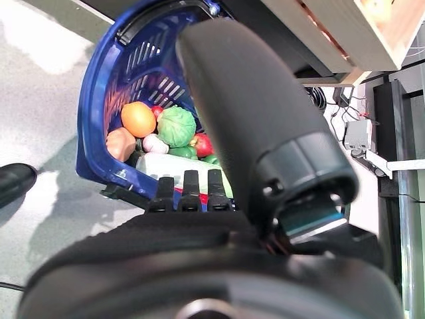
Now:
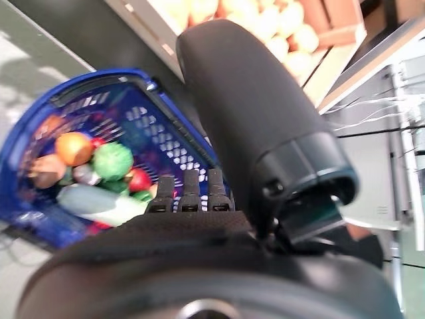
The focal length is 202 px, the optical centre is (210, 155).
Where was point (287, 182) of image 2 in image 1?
on the gripper
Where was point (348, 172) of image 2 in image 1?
on the gripper
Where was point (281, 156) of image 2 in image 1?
on the gripper
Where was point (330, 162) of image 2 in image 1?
on the gripper
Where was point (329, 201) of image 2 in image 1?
on the gripper
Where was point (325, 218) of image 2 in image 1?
on the gripper
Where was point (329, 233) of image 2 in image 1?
on the gripper
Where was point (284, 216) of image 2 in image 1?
on the gripper
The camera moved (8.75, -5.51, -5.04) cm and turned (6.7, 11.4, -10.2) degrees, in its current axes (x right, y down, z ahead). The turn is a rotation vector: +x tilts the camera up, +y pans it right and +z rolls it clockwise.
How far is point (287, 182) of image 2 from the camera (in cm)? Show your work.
Same point in image 1: it moves with the camera, so can't triangulate
Depth ≈ 5.1 cm
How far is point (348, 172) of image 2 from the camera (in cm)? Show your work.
Same point in image 1: it moves with the camera, so can't triangulate
Depth ≈ 5.2 cm
